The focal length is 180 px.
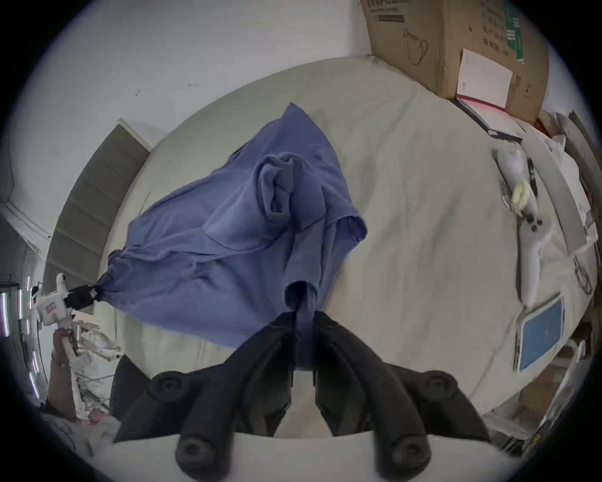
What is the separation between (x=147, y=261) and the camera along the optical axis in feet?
0.861

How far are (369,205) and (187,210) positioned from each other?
0.994 ft

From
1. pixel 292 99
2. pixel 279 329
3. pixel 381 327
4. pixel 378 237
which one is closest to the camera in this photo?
pixel 279 329

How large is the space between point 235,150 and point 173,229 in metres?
0.205

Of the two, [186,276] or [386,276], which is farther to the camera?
[186,276]

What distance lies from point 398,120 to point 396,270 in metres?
0.272

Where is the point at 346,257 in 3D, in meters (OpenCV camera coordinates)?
(0.048, 0.017, 0.183)

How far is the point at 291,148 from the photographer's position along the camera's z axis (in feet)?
0.817

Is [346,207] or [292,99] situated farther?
[292,99]

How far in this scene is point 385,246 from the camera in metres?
0.176

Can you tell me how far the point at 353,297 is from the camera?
167 mm

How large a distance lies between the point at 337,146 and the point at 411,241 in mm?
182

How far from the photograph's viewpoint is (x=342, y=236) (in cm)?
17.8

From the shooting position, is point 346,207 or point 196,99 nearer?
point 346,207

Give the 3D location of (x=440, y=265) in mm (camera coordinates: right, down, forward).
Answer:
(146, 25, 149)

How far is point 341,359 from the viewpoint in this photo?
61 millimetres

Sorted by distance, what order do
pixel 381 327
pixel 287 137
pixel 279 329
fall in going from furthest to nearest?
pixel 287 137 > pixel 381 327 > pixel 279 329

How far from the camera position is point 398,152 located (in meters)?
0.216

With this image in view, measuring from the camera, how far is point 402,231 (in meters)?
0.176

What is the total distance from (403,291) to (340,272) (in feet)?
0.225

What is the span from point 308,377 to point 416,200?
23.2 centimetres

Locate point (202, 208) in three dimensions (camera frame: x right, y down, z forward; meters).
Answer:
(-0.171, -0.057, 0.276)

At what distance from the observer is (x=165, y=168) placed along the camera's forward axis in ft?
1.589
